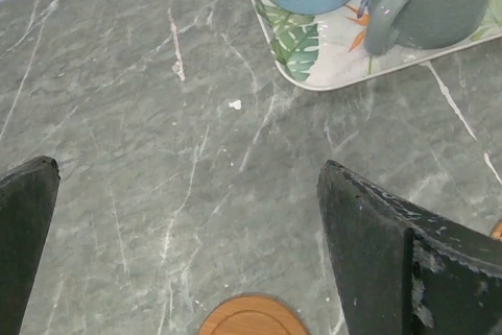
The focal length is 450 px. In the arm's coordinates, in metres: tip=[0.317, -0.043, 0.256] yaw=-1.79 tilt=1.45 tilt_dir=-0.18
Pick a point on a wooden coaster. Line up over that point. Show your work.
Wooden coaster: at (252, 329)
Spot straight below the gripper: (270, 295)
Error right in the image ≈ -0.014 m
Error up in the image ≈ -0.025 m
Image right, in the arm's axes = (cos(yaw), sin(yaw)) = (cos(-1.79), sin(-1.79)) = (-0.217, -0.976)
Image up, in the arm's axes = (-sin(yaw), cos(yaw)) = (0.976, -0.217)
Move = error right · image right + error up · image up = -0.014 · (-0.217, -0.976) + (-0.025) · (0.976, -0.217) = (-0.021, 0.019) m
Goal = tip + move = (0.317, -0.043) + (-0.021, 0.019) = (0.296, -0.024) m
Length of the move = √((-0.021)² + 0.019²) = 0.028 m
Lined up before the move (within 0.02 m)? 0.028 ≥ 0.02, so no
